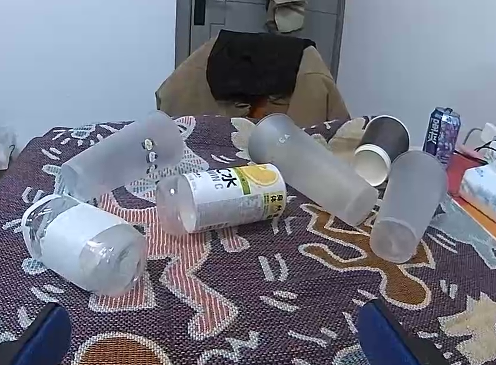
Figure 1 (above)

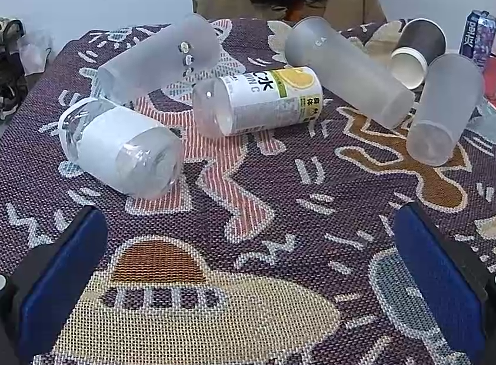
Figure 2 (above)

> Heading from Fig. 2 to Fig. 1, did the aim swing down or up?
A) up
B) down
A
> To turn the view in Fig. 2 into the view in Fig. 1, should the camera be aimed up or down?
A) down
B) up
B
